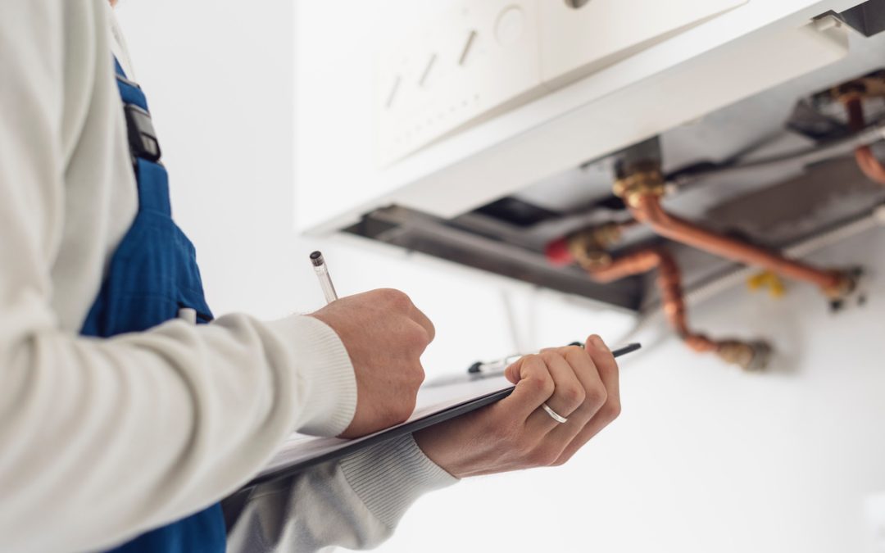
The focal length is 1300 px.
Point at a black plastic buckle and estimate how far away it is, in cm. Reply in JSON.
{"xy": [142, 133], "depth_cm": 99.2}
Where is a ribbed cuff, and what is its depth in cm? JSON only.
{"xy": [393, 477], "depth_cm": 112.1}
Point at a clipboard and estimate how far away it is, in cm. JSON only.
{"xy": [423, 418], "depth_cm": 92.6}
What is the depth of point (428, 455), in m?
1.101
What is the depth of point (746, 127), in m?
1.619
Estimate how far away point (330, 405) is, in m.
0.912
